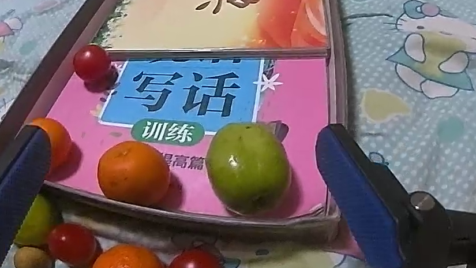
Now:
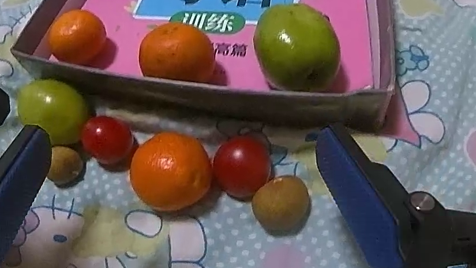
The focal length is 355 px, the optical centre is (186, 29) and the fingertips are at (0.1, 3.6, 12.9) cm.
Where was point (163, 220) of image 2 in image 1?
out of view
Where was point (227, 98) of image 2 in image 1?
[177, 221]
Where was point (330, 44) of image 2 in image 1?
[278, 171]
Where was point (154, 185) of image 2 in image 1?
out of view
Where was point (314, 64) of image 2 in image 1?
[259, 192]
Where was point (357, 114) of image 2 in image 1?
[305, 232]
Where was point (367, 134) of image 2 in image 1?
[317, 249]
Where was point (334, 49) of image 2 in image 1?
[282, 175]
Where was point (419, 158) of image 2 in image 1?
out of view
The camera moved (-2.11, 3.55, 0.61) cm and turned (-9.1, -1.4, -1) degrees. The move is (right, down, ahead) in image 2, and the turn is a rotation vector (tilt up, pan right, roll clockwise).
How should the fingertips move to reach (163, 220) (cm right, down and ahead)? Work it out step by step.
In image 1: out of view, so can't triangulate
Depth by eye ≈ 16.1 cm
Right of the camera ≈ -1.2 cm
Down from the camera ≈ 9.7 cm
From the fingertips = (right, down, depth) - fingertips = (-1.2, 9.7, 16.1) - (0.1, 3.6, 12.9) = (-1.3, 6.1, 3.2) cm
Would the fingertips close on that exact spot? no
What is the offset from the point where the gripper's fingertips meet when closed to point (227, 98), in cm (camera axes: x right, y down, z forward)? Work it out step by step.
In image 1: (177, 221)
Lens distortion: too large to triangulate
Depth by eye ≈ 16.4 cm
Right of the camera = (x - centre x) × depth / focal length = (227 - 186) × 16.4 / 355 = 1.9 cm
Down from the camera = (y - centre y) × depth / focal length = (98 - 29) × 16.4 / 355 = 3.2 cm
From the fingertips = (right, down, depth) - fingertips = (1.9, 3.2, 16.4) - (0.1, 3.6, 12.9) = (1.8, -0.4, 3.5) cm
Would the fingertips close on that exact spot? no
